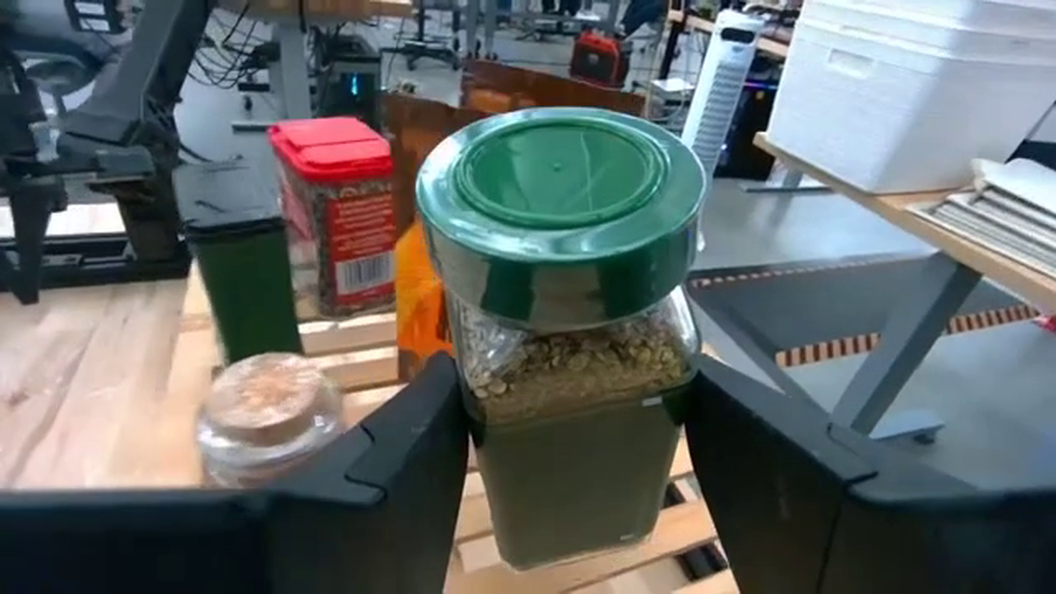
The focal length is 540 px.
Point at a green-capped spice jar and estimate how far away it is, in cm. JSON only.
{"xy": [563, 187], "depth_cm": 8.5}
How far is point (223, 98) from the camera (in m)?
2.98
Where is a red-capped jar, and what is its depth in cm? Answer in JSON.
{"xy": [335, 157], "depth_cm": 23.0}
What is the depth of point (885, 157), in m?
0.84
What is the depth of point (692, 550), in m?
0.20
